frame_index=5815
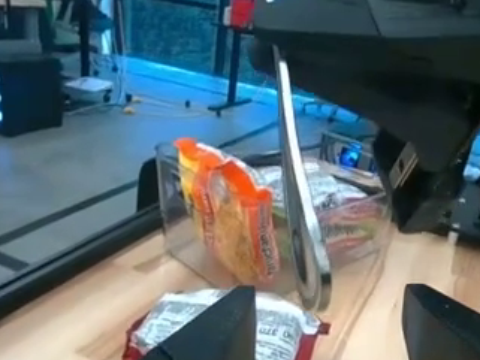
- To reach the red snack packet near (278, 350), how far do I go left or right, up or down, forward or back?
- It needs 20 millimeters to the left, 124 millimeters down and 162 millimeters forward.
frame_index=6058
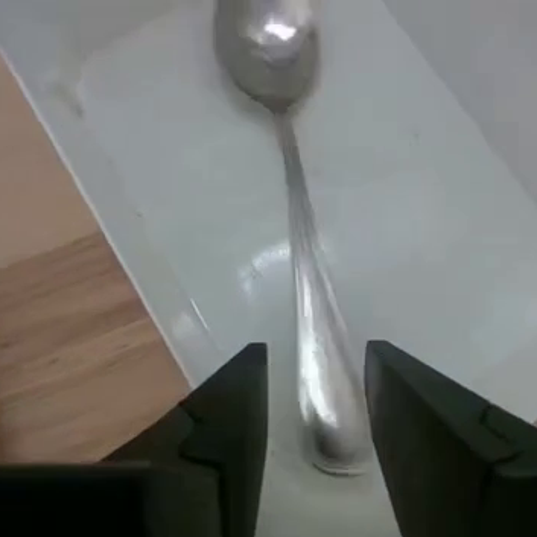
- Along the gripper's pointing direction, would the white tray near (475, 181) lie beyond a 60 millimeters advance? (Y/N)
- Y.
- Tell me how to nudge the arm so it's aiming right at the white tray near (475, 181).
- Move the gripper 63 millimeters to the right and 27 millimeters up.
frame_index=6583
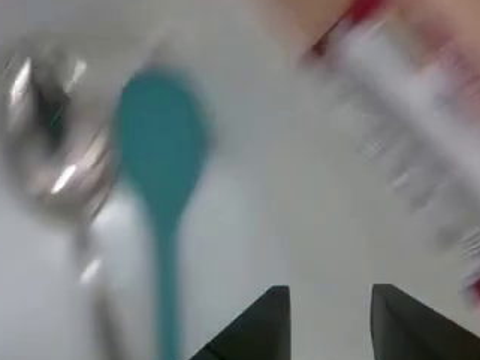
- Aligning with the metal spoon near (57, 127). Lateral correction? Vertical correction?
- Adjust 101 millimeters to the left and 26 millimeters up.
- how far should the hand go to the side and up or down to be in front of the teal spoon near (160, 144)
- Just 65 millimeters to the left and 18 millimeters up.
